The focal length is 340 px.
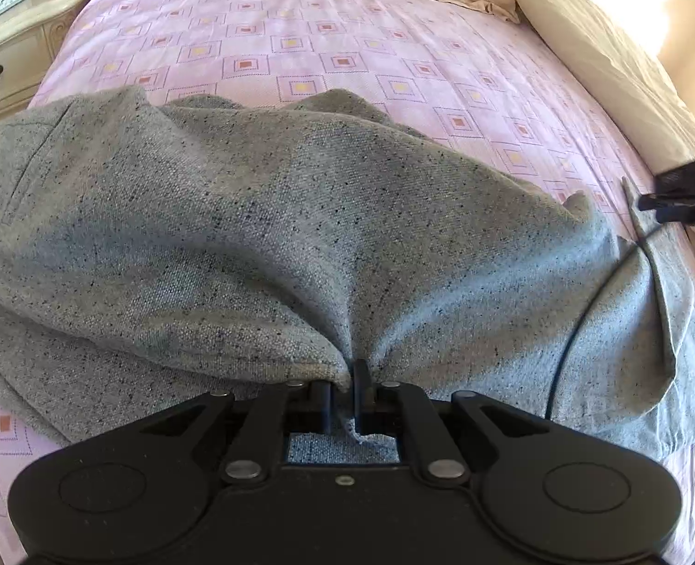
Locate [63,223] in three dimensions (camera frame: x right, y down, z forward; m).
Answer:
(-0.120, -0.026, 0.107)

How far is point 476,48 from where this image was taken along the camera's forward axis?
36.4cm

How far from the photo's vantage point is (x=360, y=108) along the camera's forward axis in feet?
0.625

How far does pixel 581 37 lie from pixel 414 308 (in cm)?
71.3

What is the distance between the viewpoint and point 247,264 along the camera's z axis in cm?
12.6

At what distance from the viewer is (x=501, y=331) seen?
0.157 m

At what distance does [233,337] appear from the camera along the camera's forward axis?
0.119 metres

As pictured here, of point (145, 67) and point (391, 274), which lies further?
point (145, 67)

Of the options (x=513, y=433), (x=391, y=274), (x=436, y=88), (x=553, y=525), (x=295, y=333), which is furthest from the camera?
(x=436, y=88)

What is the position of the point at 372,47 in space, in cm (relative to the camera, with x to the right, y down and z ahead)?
(2.5, -23.4, 28.6)

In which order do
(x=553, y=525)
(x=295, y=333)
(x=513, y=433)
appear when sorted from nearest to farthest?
(x=553, y=525), (x=513, y=433), (x=295, y=333)

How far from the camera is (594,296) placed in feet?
0.556

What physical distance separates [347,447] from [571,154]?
1.198 ft

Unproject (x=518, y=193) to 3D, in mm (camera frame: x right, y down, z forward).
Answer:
(88, -46, 157)

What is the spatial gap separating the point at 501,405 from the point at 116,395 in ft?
0.481

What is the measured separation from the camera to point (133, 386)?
121 mm

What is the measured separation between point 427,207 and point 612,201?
0.298 m

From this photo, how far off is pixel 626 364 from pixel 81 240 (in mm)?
306

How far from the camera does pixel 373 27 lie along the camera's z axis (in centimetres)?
31.3

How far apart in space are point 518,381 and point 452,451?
108 millimetres

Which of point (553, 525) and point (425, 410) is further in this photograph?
point (425, 410)

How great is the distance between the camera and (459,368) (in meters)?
0.148

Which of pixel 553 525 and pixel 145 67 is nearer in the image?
pixel 553 525
